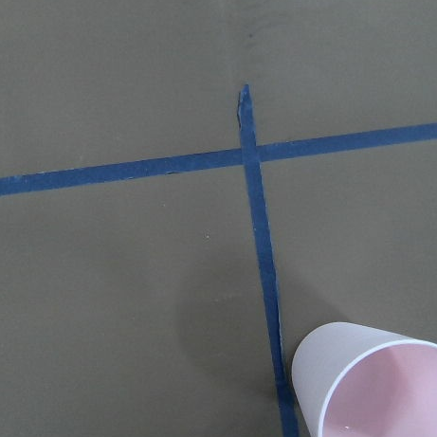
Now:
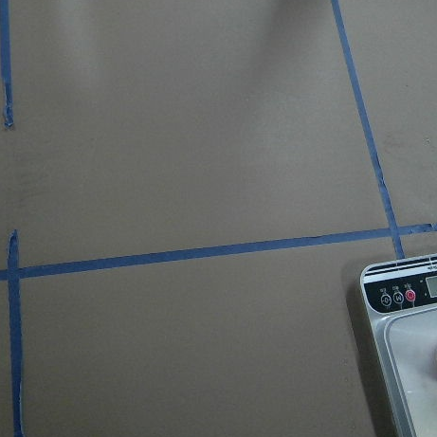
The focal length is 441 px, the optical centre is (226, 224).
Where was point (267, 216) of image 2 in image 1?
out of view
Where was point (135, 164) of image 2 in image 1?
out of view
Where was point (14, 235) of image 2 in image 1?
[246, 94]
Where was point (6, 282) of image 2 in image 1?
[242, 167]
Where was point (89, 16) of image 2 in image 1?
out of view
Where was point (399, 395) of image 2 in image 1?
out of view
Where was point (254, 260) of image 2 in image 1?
out of view
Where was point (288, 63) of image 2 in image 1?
out of view
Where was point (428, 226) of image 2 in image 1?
out of view
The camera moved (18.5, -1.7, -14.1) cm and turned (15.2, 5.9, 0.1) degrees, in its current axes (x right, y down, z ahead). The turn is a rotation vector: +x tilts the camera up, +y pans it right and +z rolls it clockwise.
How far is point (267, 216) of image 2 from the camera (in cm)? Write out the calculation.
Match in image 1: out of view, so can't triangulate
Depth by eye ~ 47.7 cm
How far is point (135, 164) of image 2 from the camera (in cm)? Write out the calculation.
Match in image 1: out of view, so can't triangulate
Depth by eye ~ 46.2 cm
